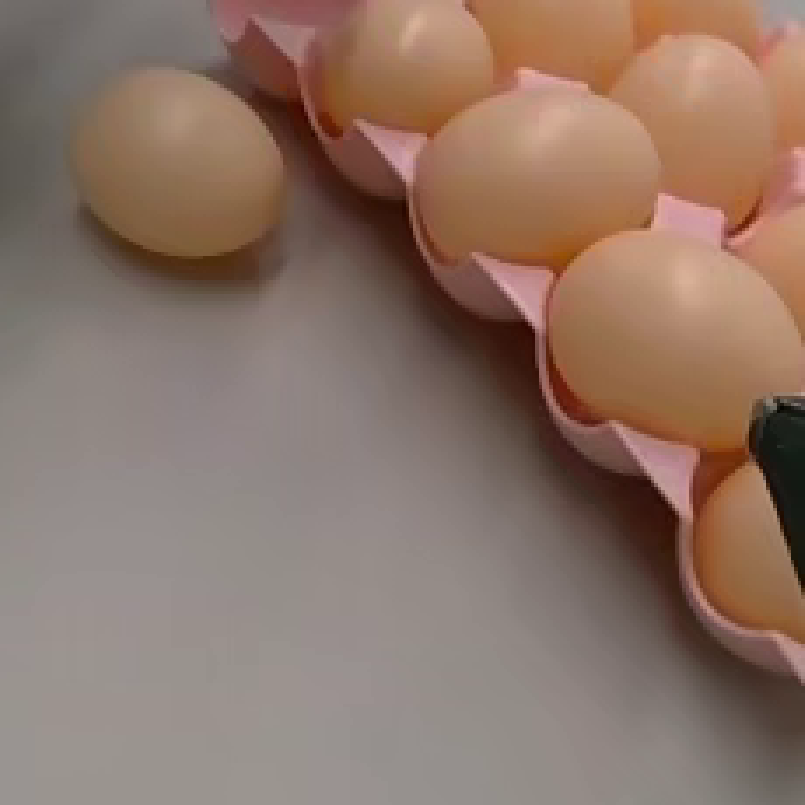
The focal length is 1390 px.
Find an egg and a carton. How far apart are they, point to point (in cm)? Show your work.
Egg: pixel (180, 162), depth ~ 28.9 cm
Carton: pixel (253, 8), depth ~ 35.5 cm
Gap in the image plane ~ 5.0 cm
Depth gap = 35.5 - 28.9 = 6.6 cm
Distance = sqrt(gap in the image plane**2 + depth gap**2) = sqrt(5.0**2 + 6.6**2) = 8.3 cm
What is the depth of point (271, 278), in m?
0.309
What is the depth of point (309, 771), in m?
0.227
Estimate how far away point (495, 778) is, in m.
0.230
